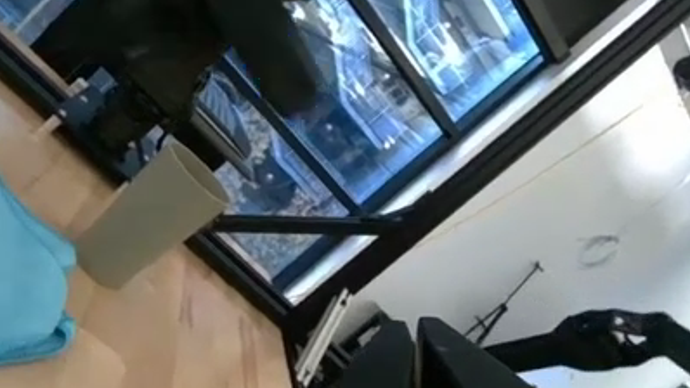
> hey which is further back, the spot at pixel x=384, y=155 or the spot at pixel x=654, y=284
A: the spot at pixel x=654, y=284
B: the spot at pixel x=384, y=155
B
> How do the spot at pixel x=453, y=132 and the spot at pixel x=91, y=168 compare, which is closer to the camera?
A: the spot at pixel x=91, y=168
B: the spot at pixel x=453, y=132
A
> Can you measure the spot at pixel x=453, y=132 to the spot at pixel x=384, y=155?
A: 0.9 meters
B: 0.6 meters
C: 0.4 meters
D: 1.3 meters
C
